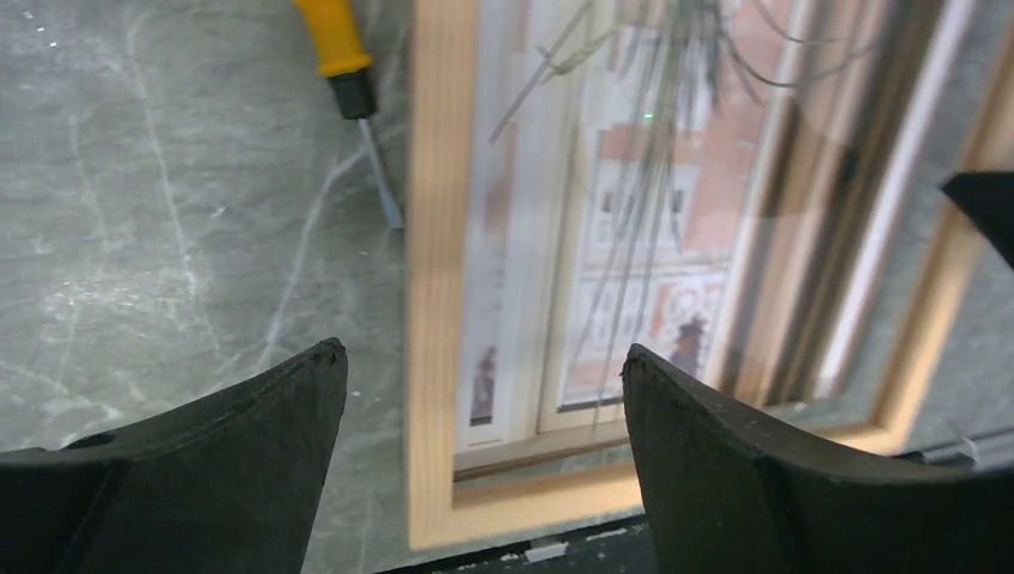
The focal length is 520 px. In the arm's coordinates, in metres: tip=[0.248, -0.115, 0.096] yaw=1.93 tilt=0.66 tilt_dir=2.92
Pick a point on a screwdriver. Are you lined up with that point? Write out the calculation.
Screwdriver: pixel (343, 56)
Going straight down, the gripper lands at: (431, 286)
Gap right in the picture ~ -0.025 m
Gap up in the picture ~ 0.082 m
Picture right, in the arm's axes = (cos(yaw), sin(yaw)) = (cos(1.93), sin(1.93)) = (-0.352, 0.936)
Picture up, in the arm's axes = (-sin(yaw), cos(yaw)) = (-0.936, -0.352)
Move = gap right * picture right + gap up * picture up = -0.025 * (-0.352, 0.936) + 0.082 * (-0.936, -0.352) = (-0.068, -0.052) m
Target = tip + move = (0.248, -0.115) + (-0.068, -0.052) = (0.180, -0.167) m
Length of the move = sqrt((-0.068)**2 + (-0.052)**2) = 0.086 m
Lined up (within 0.02 m)? 0.086 >= 0.02, so no
